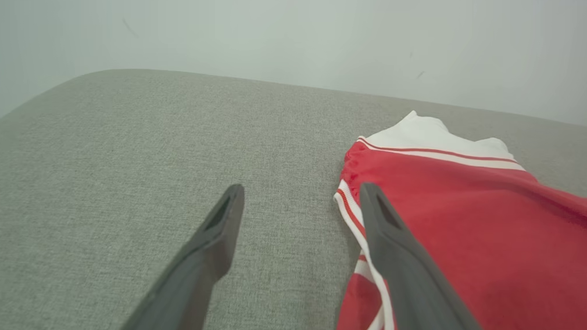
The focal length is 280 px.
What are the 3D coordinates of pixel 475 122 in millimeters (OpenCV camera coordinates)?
(247, -58, 377)

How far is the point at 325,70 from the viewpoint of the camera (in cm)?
59.3

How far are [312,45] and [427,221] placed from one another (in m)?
0.473

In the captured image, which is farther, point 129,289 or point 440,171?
point 440,171

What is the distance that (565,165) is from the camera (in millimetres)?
302

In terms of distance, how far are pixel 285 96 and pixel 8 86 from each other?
68.6cm

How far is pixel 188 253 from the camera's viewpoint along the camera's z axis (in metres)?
0.075

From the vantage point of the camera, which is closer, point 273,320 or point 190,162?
point 273,320

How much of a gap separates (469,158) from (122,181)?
0.299 metres

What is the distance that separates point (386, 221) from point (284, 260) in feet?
0.344

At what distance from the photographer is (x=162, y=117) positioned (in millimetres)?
300

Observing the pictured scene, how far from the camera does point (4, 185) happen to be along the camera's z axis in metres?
0.209

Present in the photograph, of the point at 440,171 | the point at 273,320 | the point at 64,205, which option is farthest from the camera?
the point at 440,171

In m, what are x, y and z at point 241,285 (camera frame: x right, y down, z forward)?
(-0.030, 0.071, 0.162)

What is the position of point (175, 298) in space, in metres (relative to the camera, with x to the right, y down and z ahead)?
(-0.027, 0.031, 0.064)

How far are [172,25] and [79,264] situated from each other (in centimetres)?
52.4

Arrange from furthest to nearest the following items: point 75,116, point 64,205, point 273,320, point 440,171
point 75,116 → point 440,171 → point 64,205 → point 273,320

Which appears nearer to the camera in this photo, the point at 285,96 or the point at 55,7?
the point at 285,96

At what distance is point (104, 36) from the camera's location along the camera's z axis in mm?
570

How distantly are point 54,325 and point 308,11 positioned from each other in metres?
0.565

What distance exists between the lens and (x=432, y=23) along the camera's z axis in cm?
53.9

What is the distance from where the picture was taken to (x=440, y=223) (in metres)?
0.184

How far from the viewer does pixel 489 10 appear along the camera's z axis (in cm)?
52.1
